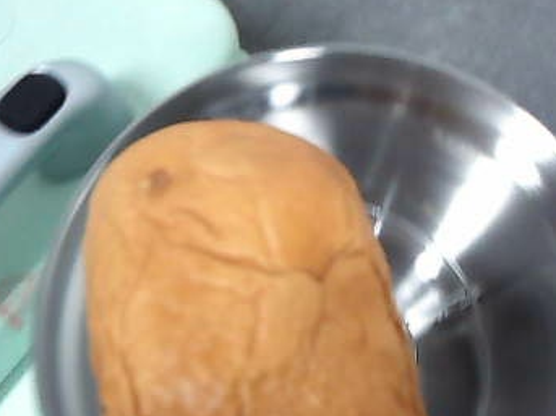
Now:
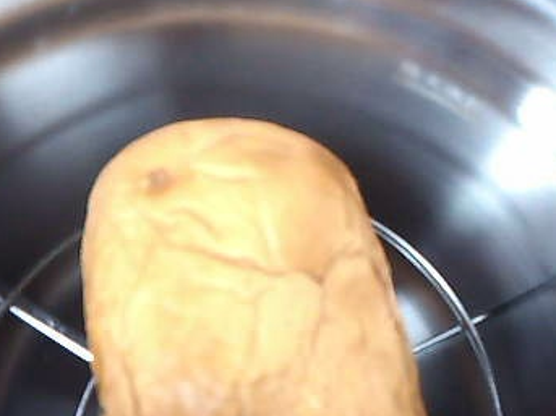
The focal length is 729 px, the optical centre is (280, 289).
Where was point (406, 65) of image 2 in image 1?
[436, 134]
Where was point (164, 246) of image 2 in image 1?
moved
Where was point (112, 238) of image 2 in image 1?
moved
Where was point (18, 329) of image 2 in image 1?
hidden
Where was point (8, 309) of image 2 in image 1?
hidden
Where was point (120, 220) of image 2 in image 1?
moved
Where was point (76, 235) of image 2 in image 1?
hidden
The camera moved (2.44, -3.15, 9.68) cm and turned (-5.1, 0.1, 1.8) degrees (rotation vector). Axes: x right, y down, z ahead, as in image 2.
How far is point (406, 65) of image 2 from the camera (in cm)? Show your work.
Same point in image 1: (436, 134)
Lens distortion: small
Corrected for the turn = (436, 134) rotated by (5.1, -0.1, -1.8) degrees = (432, 60)
Shift in x = 432 - 406 = 26 px
Pixels from centre = 432 - 280 = 152 px
Depth = (focal length × move right - pixels from centre × move ahead) / shift = (729 × 2.44 - 152 × 9.68) / 26 = (1778.76 - 1471.36) / 26 = 307.4 / 26 = 11.8 cm
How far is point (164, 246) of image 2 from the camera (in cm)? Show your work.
Same point in image 1: it moved, so can't triangulate
Depth ≈ 10.0 cm
